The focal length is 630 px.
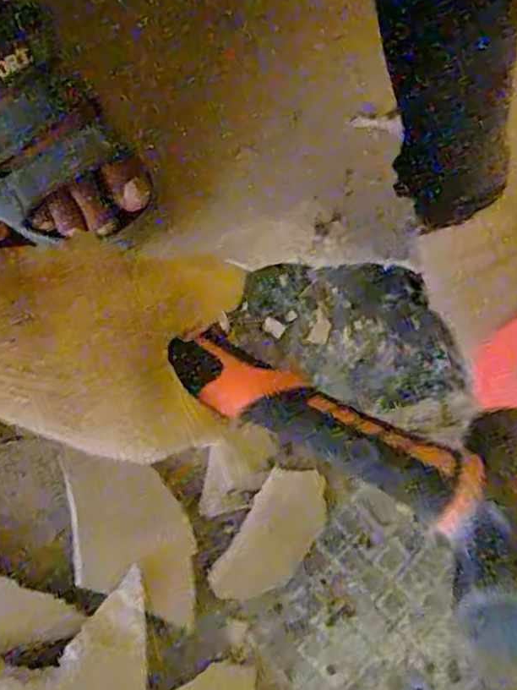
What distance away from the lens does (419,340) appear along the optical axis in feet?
1.470

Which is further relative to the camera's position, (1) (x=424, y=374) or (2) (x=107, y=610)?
(1) (x=424, y=374)

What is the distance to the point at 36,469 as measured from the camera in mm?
417

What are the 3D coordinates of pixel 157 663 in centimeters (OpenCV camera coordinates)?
(-6.2, 19.1, 39.5)

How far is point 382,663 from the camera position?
41.6cm

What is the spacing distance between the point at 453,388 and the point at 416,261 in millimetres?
91

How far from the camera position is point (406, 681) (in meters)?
0.415

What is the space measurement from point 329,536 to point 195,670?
0.116m

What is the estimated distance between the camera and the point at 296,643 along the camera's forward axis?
414 mm

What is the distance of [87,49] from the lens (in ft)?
1.244

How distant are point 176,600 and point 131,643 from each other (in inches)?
1.39

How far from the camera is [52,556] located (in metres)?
0.403

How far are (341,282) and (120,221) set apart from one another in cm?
16.2

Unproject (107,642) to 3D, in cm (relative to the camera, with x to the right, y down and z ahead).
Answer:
(-9.2, 17.8, 39.1)

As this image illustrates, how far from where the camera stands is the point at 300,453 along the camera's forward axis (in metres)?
0.428

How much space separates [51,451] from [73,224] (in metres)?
0.152

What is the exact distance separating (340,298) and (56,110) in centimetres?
23.0

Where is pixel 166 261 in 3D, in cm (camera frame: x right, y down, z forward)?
(-6.4, -5.8, 43.1)

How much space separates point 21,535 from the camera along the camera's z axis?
1.328 feet

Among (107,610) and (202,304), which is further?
(202,304)

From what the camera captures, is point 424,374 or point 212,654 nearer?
point 212,654
